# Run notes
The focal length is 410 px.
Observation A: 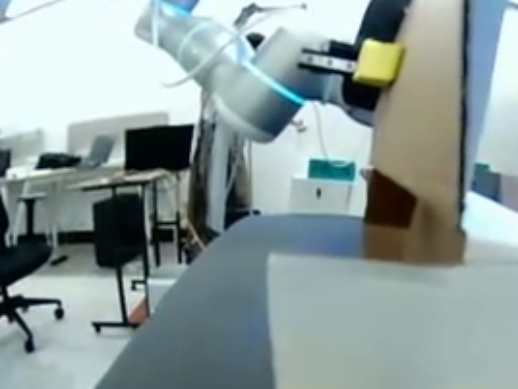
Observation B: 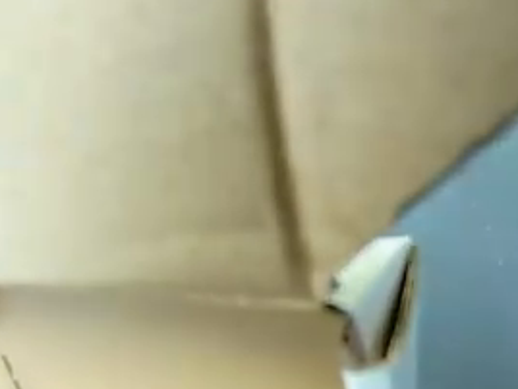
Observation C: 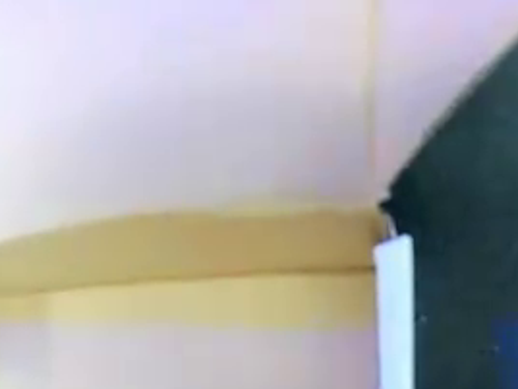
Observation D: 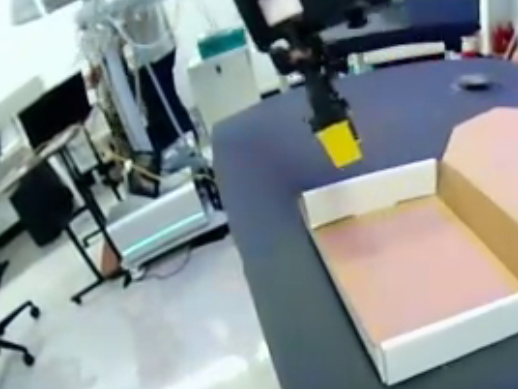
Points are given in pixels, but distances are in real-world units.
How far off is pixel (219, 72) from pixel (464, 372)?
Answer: They're about 9 feet apart.
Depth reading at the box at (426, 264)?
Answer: About 1 foot.
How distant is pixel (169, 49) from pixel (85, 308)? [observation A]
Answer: Just about 6 feet.
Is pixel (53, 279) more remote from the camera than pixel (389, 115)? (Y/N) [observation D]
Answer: Y
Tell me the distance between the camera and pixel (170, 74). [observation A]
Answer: Estimated at 11 feet.
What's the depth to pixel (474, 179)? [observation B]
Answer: 1 foot or so.
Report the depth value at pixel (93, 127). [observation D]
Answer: 7 feet or so.
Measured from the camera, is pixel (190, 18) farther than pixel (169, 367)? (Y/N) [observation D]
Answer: Y
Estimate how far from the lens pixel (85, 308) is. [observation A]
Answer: The camera is 7 feet from pixel (85, 308).
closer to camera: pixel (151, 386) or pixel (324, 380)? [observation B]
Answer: Going with pixel (324, 380).
